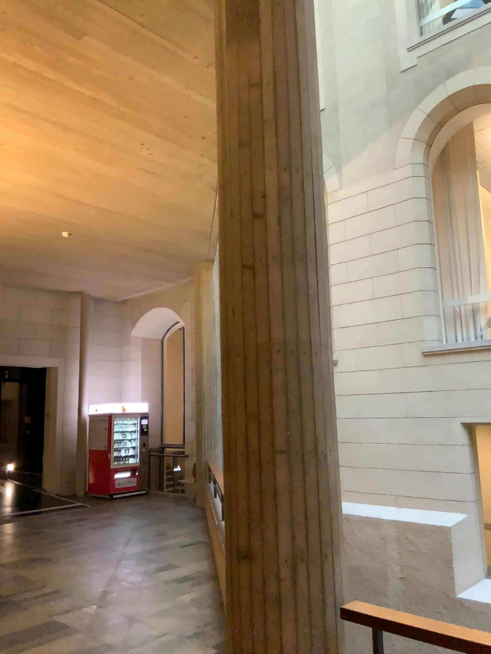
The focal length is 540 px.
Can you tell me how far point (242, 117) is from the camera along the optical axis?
8.70ft

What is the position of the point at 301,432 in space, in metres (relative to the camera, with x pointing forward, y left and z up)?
(2.33, -0.25, -0.48)

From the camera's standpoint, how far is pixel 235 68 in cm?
274

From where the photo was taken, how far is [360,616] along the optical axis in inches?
84.6

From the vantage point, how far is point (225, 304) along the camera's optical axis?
2547 mm

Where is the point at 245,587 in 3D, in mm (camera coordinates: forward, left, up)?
(2275, -4, -1120)

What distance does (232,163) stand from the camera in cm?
268

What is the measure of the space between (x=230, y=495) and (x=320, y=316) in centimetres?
89

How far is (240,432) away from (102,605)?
10.9 ft

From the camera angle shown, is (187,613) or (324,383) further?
(187,613)

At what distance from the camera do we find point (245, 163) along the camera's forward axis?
2.59 metres

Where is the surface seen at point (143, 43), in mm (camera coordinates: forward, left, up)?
(4504, 838, 2291)

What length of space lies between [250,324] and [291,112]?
1.04 meters

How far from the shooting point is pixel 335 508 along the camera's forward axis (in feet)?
7.83

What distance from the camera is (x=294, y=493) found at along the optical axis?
7.50 feet

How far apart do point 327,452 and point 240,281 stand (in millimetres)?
863

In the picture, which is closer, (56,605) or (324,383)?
(324,383)

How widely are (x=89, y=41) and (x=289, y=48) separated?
2.44 m

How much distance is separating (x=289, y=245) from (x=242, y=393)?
70cm

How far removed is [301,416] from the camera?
7.68 feet
